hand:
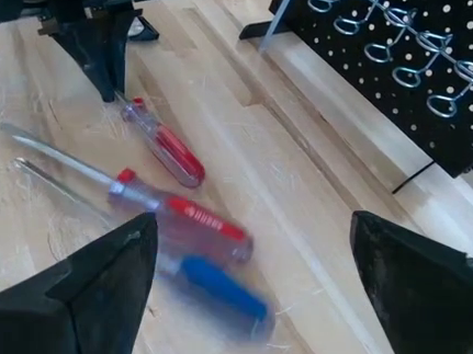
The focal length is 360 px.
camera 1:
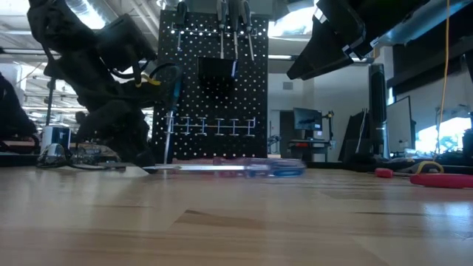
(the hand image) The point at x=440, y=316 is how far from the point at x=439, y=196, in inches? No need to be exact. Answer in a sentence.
The Euclidean distance from the point at x=439, y=196 to the point at x=440, y=316 measures 14in.
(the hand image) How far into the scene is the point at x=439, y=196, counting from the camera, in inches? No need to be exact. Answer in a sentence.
In camera coordinates, the point at x=439, y=196 has a depth of 15in.
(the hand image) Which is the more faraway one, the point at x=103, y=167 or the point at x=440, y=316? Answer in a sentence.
Comparing the point at x=103, y=167 with the point at x=440, y=316, the object at greater depth is the point at x=103, y=167.
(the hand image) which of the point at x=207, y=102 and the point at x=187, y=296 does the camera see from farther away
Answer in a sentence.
Checking the point at x=207, y=102 against the point at x=187, y=296, the farther from the camera turns out to be the point at x=207, y=102.
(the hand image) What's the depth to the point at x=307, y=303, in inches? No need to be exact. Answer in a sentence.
The point at x=307, y=303 has a depth from the camera of 10in.
